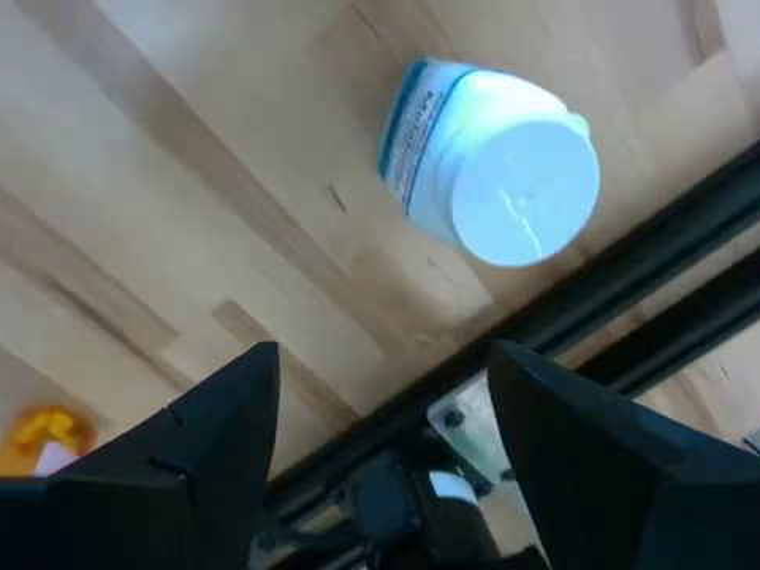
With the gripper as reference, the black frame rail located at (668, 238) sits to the right.
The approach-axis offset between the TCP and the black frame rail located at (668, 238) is 14.0 cm.
